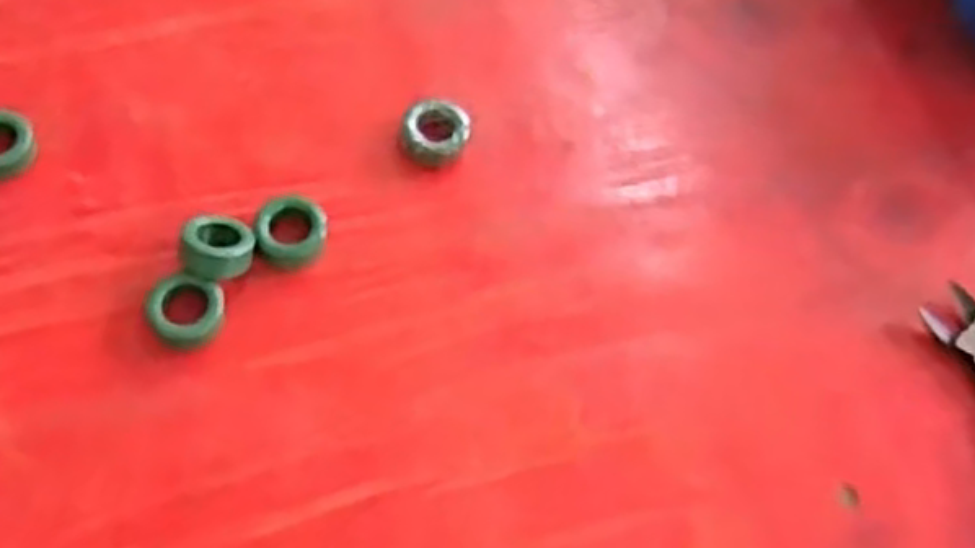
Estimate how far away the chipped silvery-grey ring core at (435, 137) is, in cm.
52.8
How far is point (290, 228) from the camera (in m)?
0.48
